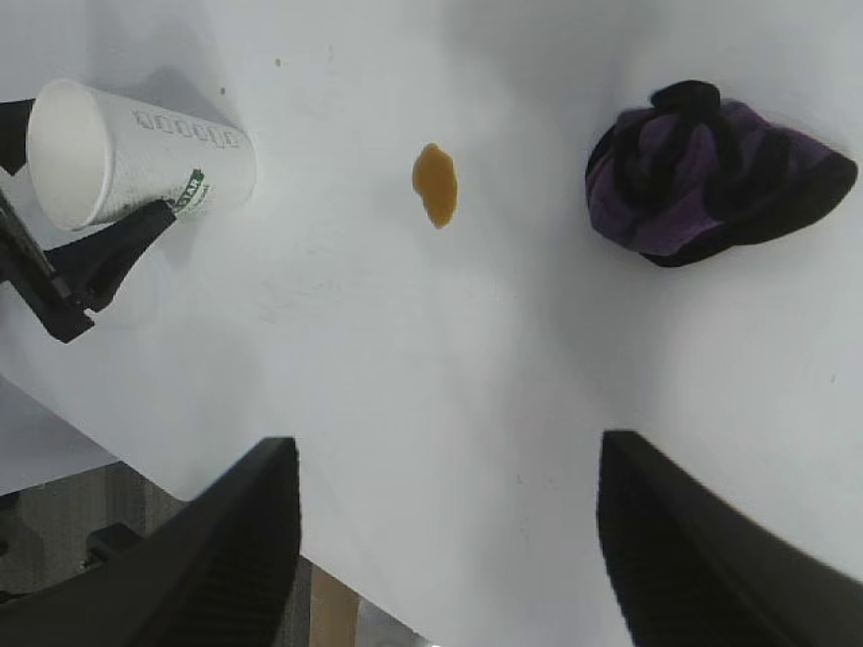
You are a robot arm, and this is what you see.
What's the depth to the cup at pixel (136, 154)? approx. 0.363 meters
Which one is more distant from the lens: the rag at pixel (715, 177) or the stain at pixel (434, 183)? the stain
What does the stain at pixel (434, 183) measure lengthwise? approx. 0.045 meters
